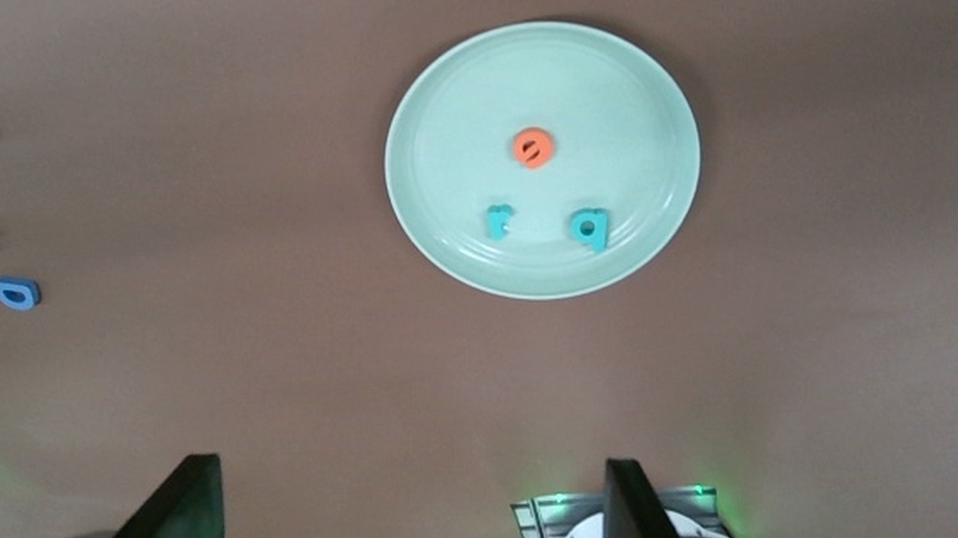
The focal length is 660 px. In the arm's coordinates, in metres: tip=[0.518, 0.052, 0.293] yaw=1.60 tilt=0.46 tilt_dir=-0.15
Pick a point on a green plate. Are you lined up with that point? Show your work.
Green plate: pixel (459, 112)
Spot straight below the gripper: (481, 81)
Gap right in the image ~ -0.014 m
Gap up in the image ~ -0.022 m
Image right, in the arm's axes = (cos(yaw), sin(yaw)) = (cos(1.60), sin(1.60)) = (-0.029, 1.000)
Image up, in the arm's axes = (-sin(yaw), cos(yaw)) = (-1.000, -0.029)
Move = gap right * image right + gap up * image up = -0.014 * (-0.029, 1.000) + (-0.022) * (-1.000, -0.029) = (0.022, -0.013) m
Target = tip + move = (0.518, 0.052) + (0.022, -0.013) = (0.540, 0.039) m
Length of the move = sqrt(0.022**2 + (-0.013)**2) = 0.026 m
Lined up (within 0.02 m)? 0.026 >= 0.02, so no
